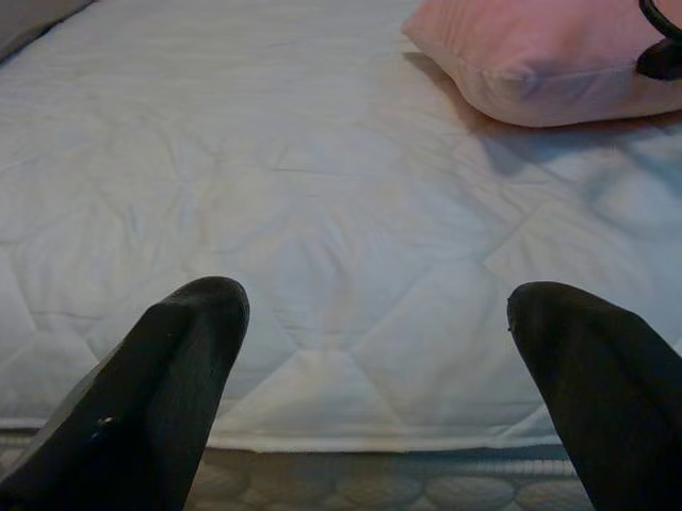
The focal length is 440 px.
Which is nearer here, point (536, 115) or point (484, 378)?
point (484, 378)

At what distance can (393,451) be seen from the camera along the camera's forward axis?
0.286 metres

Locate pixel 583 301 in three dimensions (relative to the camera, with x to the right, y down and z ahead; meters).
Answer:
(0.045, 0.008, 0.082)

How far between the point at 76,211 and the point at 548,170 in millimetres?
400

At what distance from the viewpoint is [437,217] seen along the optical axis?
33.8 cm

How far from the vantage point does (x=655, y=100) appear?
0.346 m

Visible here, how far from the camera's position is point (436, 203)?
34.7 cm

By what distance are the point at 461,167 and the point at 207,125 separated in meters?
0.266

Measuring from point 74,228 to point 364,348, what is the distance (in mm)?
259

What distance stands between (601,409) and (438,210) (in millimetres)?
280

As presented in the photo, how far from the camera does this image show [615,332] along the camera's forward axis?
0.071m

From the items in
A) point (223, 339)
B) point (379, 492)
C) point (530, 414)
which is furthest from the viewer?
point (379, 492)

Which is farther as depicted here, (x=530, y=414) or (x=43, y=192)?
(x=43, y=192)

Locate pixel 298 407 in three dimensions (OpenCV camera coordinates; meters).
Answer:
(-0.030, 0.096, 0.278)

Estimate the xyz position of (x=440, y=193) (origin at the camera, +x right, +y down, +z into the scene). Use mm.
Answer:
(78, -53, 355)

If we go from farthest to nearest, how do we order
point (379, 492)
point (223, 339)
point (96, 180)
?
point (96, 180), point (379, 492), point (223, 339)

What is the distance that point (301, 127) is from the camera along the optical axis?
0.438 m

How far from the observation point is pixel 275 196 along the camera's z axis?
1.202 feet

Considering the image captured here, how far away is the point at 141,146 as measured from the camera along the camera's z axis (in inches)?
17.00

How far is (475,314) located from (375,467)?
131mm

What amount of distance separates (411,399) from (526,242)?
142 millimetres

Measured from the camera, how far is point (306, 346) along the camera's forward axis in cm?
28.8

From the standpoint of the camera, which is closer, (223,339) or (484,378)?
(223,339)
